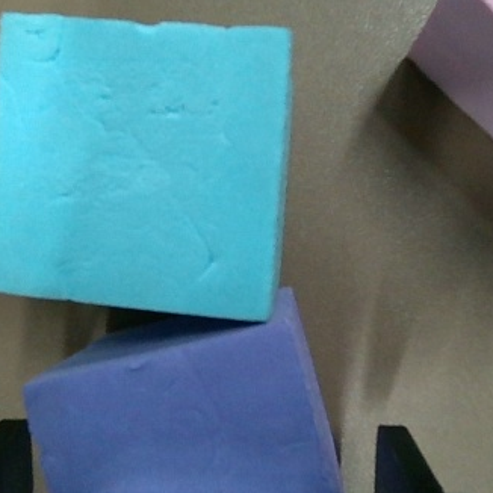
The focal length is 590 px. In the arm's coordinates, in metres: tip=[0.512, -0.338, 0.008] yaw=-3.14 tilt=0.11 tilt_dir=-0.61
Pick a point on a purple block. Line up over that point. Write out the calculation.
Purple block: pixel (182, 434)
Where the gripper would land: (205, 454)
Offset right in the image ≈ 0.003 m
Offset up in the image ≈ 0.022 m
Image right, in the arm's axes = (cos(yaw), sin(yaw)) = (cos(-3.14), sin(-3.14)) = (-1.000, -0.002)
Image up, in the arm's axes = (-sin(yaw), cos(yaw)) = (0.002, -1.000)
Move = offset right × image right + offset up × image up = 0.003 × (-1.000, -0.002) + 0.022 × (0.002, -1.000) = (-0.003, -0.022) m
New position = tip + move = (0.512, -0.338) + (-0.003, -0.022) = (0.509, -0.360) m
Length of the move = √((-0.003)² + (-0.022)²) = 0.022 m
Already lined up (within 0.02 m)? 0.022 ≥ 0.02, so no
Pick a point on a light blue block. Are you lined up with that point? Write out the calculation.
Light blue block: pixel (138, 173)
Where the gripper would land: (205, 454)
Offset right in the image ≈ -0.006 m
Offset up in the image ≈ 0.076 m
Image right, in the arm's axes = (cos(yaw), sin(yaw)) = (cos(-3.14), sin(-3.14)) = (-1.000, -0.002)
Image up, in the arm's axes = (-sin(yaw), cos(yaw)) = (0.002, -1.000)
Move = offset right × image right + offset up × image up = -0.006 × (-1.000, -0.002) + 0.076 × (0.002, -1.000) = (0.006, -0.076) m
New position = tip + move = (0.512, -0.338) + (0.006, -0.076) = (0.518, -0.414) m
Length of the move = √(0.006² + (-0.076)²) = 0.076 m
Lined up (within 0.02 m)? 0.076 ≥ 0.02, so no
